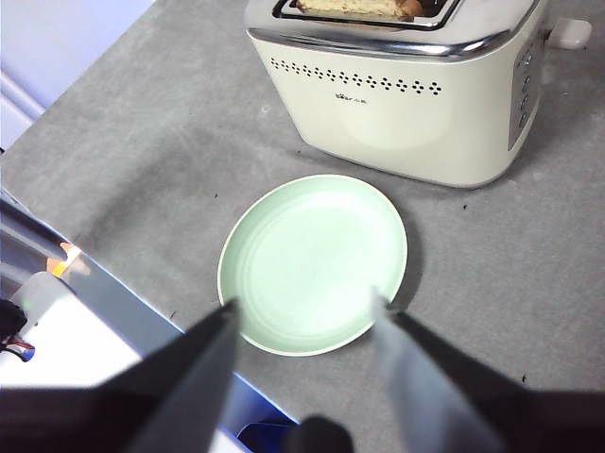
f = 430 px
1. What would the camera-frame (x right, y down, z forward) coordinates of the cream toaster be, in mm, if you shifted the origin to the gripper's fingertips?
(91, -125, 196)
